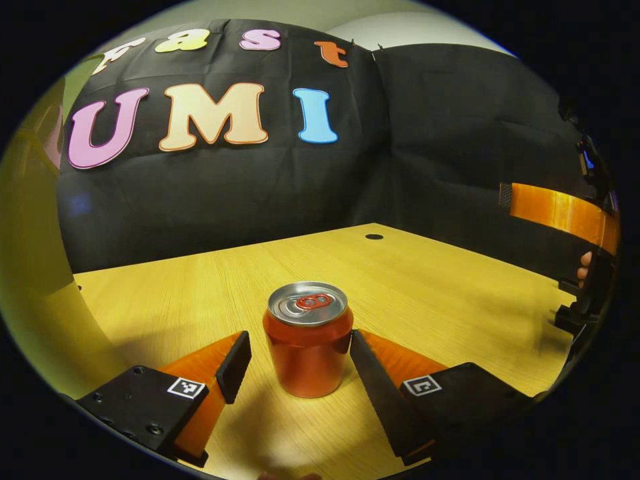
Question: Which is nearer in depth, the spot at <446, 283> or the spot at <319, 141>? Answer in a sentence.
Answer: Comparing how far the spot at <446, 283> and the spot at <319, 141> are from the camera, the nearer is the spot at <446, 283>.

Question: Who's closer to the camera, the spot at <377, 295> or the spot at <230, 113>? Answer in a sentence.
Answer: Of the spot at <377, 295> and the spot at <230, 113>, the shallower in depth is the spot at <377, 295>.

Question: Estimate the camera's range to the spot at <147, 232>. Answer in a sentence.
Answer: The estimated depth of the spot at <147, 232> from the camera is 44.9 cm.

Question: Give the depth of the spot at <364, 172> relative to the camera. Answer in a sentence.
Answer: The spot at <364, 172> sits 80.3 cm from the camera.

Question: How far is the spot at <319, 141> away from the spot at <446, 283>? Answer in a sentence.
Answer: The straight-line distance between the spot at <319, 141> and the spot at <446, 283> is 63.4 cm.

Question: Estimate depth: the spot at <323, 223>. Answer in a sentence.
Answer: The depth of the spot at <323, 223> is 76.3 cm.

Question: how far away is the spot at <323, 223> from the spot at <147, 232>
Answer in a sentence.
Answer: The spot at <147, 232> and the spot at <323, 223> sit about 59.0 cm from each other.

